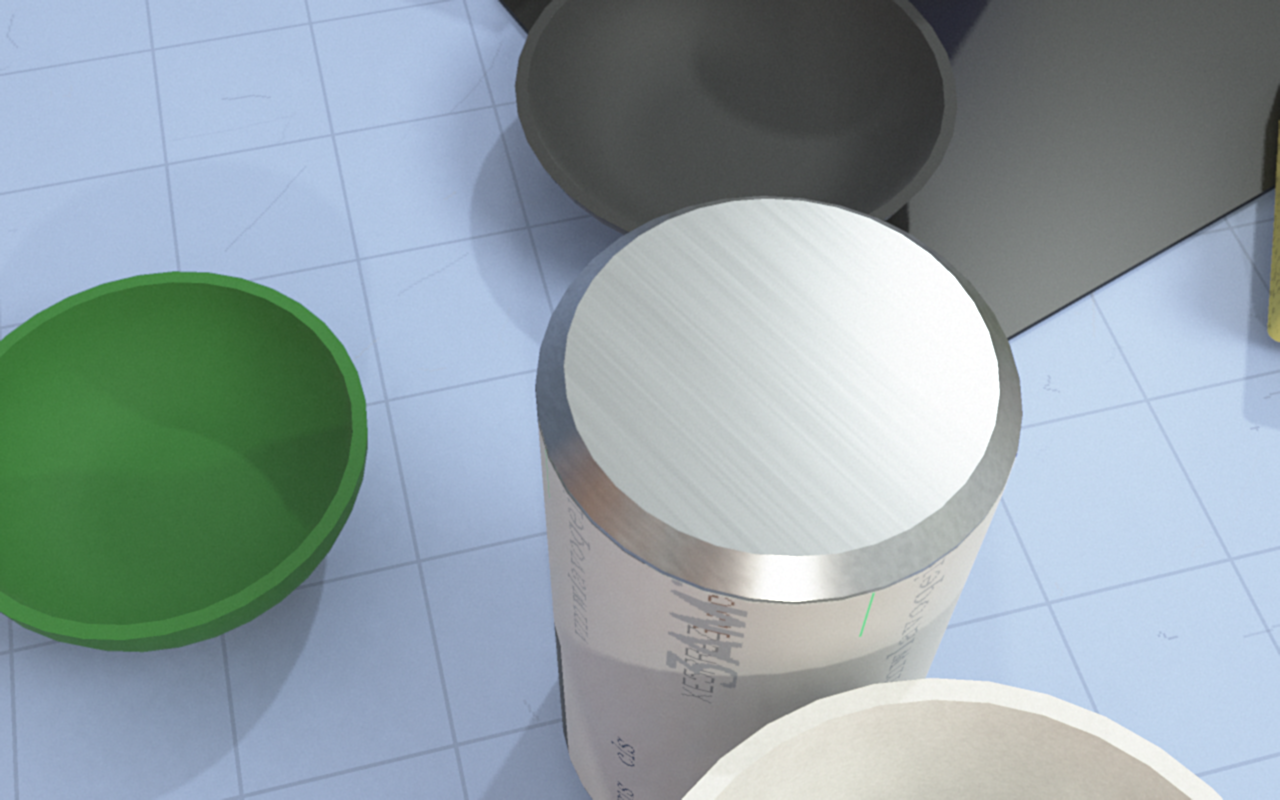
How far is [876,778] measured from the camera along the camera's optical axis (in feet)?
0.71

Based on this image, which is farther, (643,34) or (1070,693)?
(643,34)

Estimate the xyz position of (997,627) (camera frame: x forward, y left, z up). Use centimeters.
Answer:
(31.8, -7.4, -4.7)

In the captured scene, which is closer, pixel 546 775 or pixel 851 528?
pixel 851 528

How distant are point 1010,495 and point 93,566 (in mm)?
196

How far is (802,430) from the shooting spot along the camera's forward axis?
199 mm

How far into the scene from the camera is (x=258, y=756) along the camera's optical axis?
0.30m

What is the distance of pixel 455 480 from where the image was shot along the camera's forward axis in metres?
0.34

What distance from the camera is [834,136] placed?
0.39 meters

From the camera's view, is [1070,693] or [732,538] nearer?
[732,538]

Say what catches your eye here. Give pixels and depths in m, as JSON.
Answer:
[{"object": "bowl", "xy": [171, 459], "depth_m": 0.333}]

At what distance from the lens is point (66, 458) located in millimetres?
329

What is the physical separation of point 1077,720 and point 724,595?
2.01 inches

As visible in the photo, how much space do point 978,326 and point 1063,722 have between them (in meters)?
0.05

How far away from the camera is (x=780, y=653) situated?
203 mm

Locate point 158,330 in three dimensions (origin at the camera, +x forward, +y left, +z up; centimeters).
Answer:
(33.4, 10.5, 1.5)

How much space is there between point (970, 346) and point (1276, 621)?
0.499 ft

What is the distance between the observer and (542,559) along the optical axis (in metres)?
0.33
